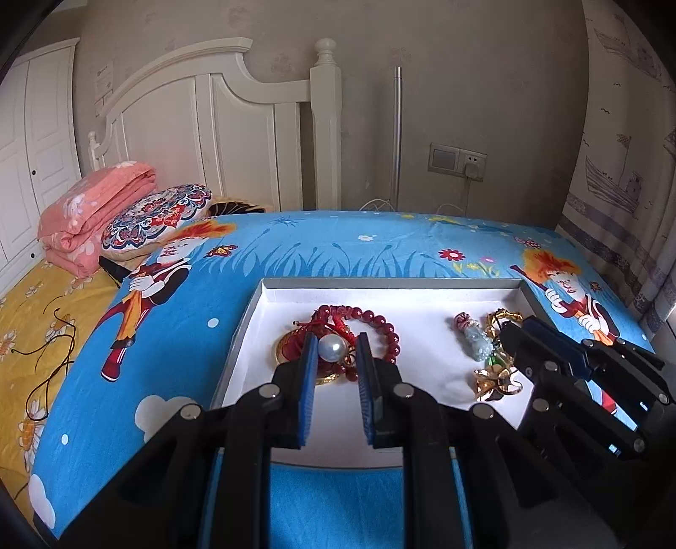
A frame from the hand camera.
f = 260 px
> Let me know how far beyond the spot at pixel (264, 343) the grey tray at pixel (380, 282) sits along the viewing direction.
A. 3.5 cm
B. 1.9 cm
A
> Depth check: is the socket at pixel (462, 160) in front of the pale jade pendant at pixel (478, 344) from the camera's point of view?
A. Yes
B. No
B
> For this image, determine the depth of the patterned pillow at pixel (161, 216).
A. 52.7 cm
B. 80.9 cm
A
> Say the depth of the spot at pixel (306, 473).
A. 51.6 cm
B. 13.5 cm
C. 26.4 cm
B
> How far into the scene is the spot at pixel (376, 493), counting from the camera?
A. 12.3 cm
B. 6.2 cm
A
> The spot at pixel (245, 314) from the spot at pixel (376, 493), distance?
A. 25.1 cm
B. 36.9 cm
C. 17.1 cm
C
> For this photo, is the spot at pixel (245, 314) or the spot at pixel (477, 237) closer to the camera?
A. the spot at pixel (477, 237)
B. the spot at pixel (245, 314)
B
